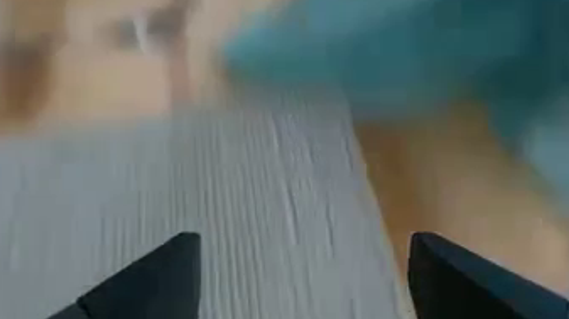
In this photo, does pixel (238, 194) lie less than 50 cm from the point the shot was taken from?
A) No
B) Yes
B)
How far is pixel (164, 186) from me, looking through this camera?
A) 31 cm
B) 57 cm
A)
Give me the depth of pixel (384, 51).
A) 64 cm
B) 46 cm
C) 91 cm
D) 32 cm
D)
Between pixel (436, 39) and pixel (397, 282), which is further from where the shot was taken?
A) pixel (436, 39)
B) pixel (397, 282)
A)
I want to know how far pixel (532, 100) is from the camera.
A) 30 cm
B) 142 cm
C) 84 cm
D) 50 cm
A)
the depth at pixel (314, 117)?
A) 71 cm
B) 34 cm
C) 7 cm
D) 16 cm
B)
